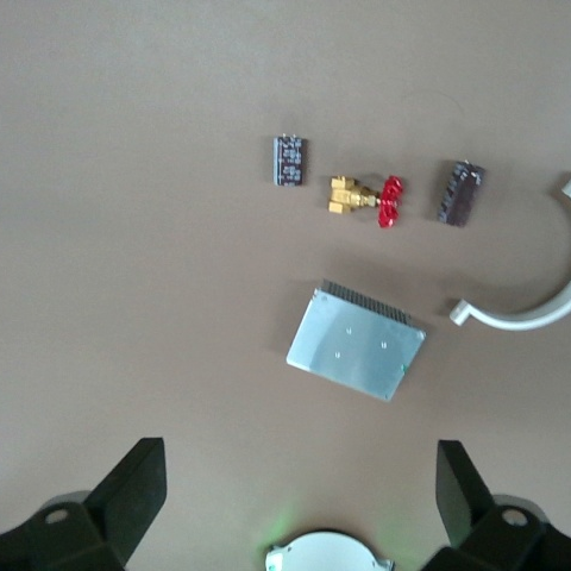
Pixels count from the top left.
Compared with the jaws, the grey metal box near x=358, y=343 is off to the right.
Relative to the camera, the grey metal box near x=358, y=343 sits at a depth of 0.511 m.
